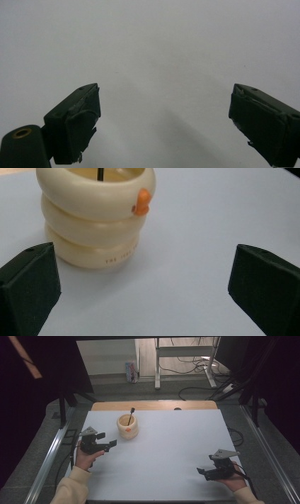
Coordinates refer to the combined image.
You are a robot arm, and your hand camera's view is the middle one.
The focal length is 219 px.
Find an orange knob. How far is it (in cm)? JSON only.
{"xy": [141, 202], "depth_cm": 17.4}
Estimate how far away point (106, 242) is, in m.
0.20
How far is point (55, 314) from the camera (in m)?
0.20
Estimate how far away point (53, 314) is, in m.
0.20
